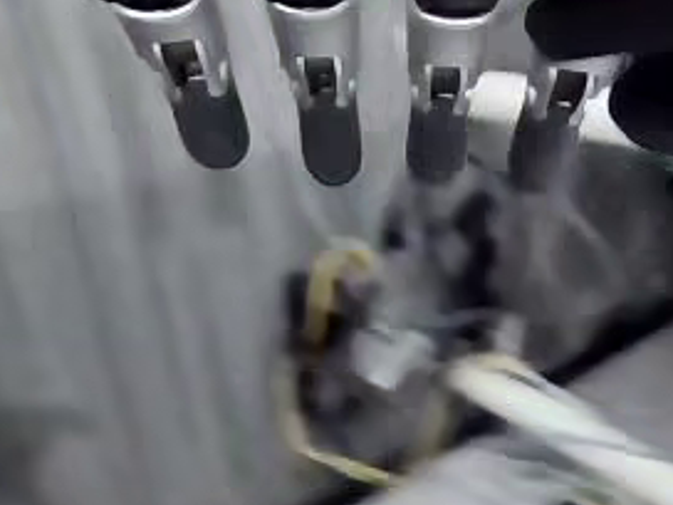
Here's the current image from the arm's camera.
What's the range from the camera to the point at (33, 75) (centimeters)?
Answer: ~65.6 cm
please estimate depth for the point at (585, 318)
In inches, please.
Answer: ~46.4 in
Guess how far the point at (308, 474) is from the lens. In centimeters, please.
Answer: ~93.8 cm
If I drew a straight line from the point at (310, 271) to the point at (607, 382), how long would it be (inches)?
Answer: ~21.1 in
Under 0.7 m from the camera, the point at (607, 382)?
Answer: No
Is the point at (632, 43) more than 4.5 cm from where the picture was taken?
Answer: Yes
